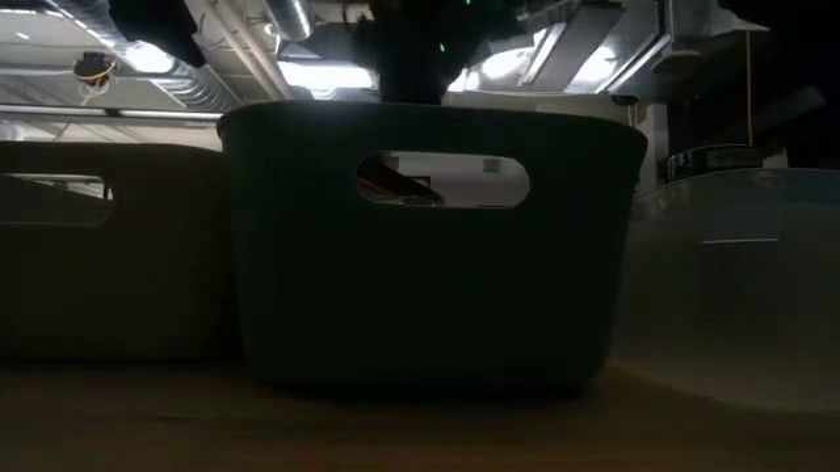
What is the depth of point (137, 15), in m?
0.377
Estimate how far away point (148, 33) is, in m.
0.377
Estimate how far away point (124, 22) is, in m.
0.376
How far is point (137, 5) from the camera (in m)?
0.381
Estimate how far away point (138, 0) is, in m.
0.321
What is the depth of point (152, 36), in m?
0.377
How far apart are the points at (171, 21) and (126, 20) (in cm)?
8.3
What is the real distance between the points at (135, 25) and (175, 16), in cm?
7.8
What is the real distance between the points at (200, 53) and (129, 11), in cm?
6.8
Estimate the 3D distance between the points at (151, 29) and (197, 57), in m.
0.043
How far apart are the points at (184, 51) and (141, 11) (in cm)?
5.0
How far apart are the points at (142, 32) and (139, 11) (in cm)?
2.0
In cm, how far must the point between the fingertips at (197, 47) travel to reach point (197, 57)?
2.5
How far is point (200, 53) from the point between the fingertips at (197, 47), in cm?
2.6
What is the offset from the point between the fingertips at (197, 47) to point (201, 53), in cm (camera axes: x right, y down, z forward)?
-0.9, -0.6, 2.4
